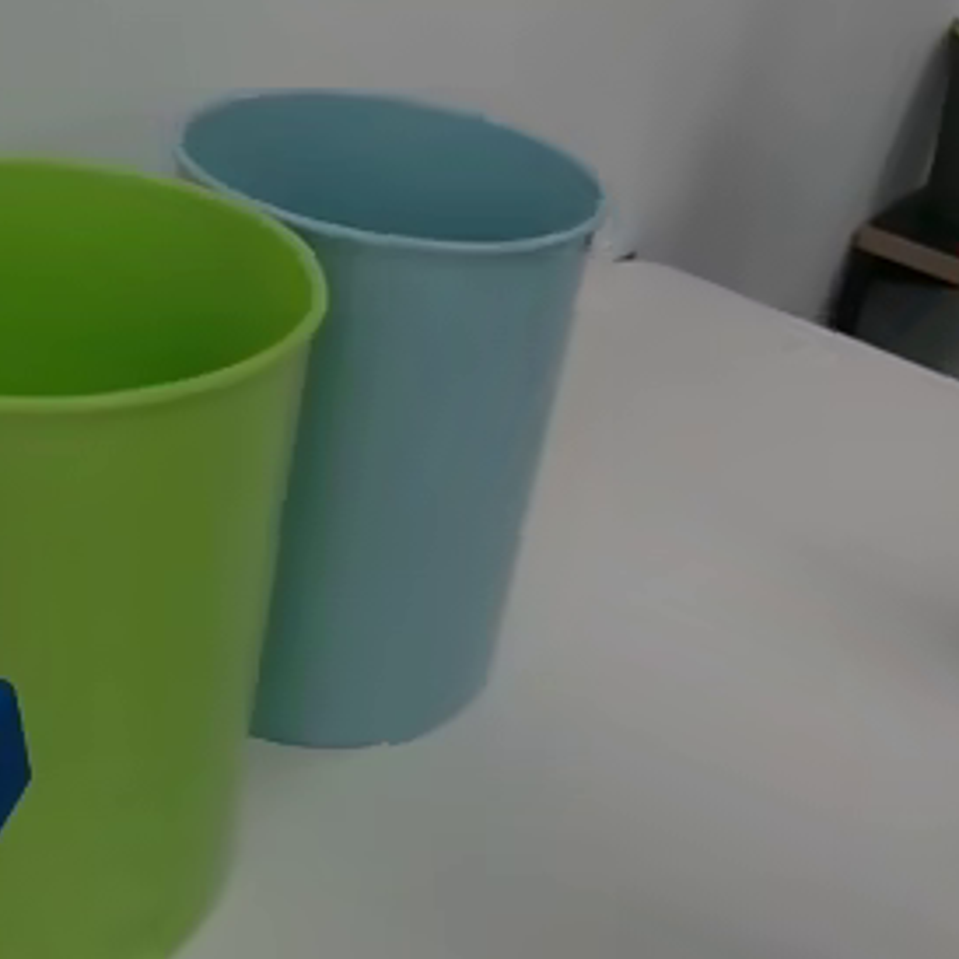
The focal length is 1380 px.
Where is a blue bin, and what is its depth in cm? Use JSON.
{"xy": [453, 278], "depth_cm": 45.7}
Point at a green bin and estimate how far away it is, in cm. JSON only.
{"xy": [82, 439], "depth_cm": 32.6}
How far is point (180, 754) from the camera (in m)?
0.404
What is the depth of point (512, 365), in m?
0.493
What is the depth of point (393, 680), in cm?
53.7
